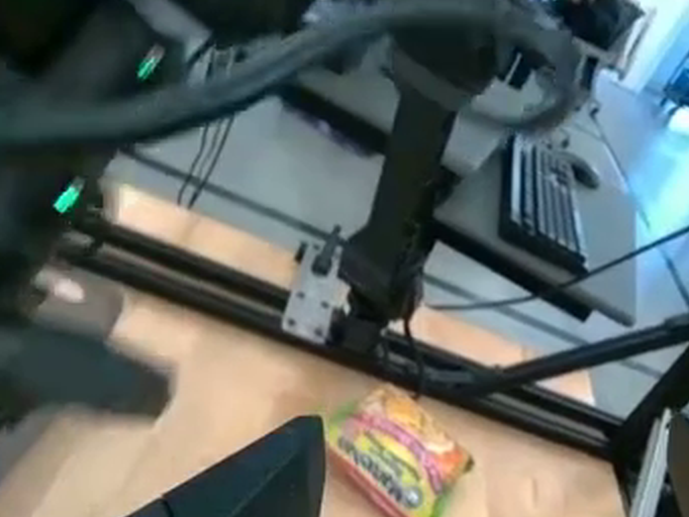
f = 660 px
The packet has a width of 13.1 cm.
The camera sees the packet at a depth of 60.8 cm.
